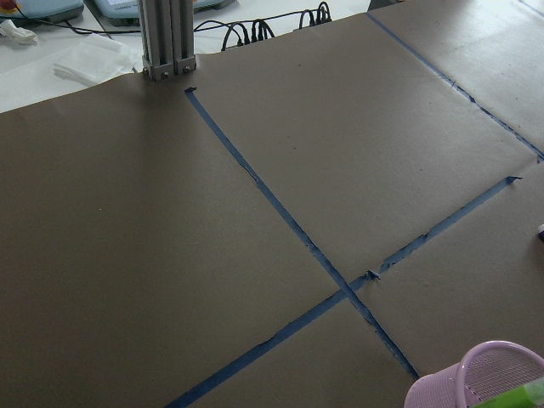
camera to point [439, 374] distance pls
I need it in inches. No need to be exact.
13 in
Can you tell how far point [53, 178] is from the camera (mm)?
436 mm
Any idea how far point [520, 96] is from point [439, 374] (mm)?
542 mm
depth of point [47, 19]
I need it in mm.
729 mm
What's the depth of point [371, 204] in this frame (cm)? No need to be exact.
48 cm
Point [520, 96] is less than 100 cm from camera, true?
Yes
